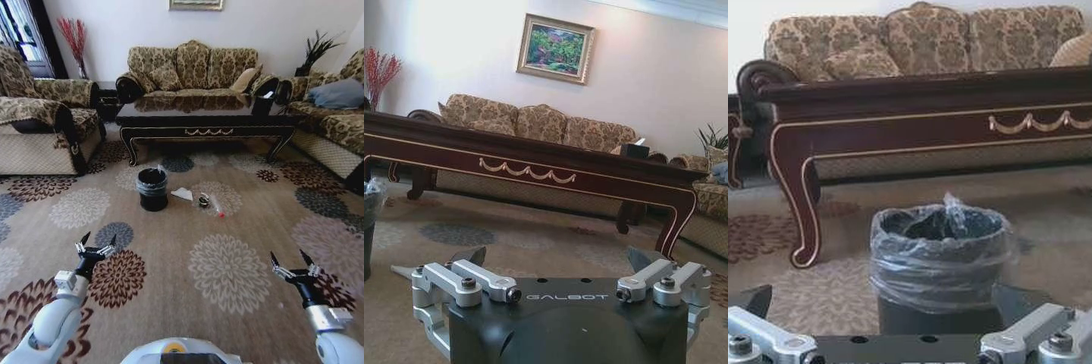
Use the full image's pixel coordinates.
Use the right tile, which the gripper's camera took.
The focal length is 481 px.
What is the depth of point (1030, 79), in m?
1.296
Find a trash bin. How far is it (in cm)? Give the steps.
Position in the image: (941, 267)
Opposite edges: (870, 263), (1008, 263)
Apparent size = 1008 - 870 = 138 px
Real size: about 20.6 cm
Depth = focal length * real size / apparent size = 481 * 20.6 / 138 = 71.8 cm
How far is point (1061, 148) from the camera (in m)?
2.526
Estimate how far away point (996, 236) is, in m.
0.708
